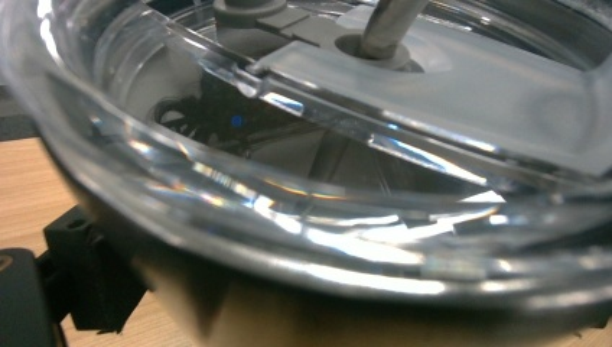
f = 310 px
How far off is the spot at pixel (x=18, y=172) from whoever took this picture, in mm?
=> 357 mm
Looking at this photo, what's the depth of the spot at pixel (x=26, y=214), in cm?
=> 31.9 cm
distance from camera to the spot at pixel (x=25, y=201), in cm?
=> 33.0 cm
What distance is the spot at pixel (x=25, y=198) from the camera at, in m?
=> 0.333 m
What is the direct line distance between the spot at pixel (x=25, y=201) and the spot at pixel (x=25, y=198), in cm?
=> 0.5 cm
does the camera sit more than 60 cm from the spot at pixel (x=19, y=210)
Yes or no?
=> No
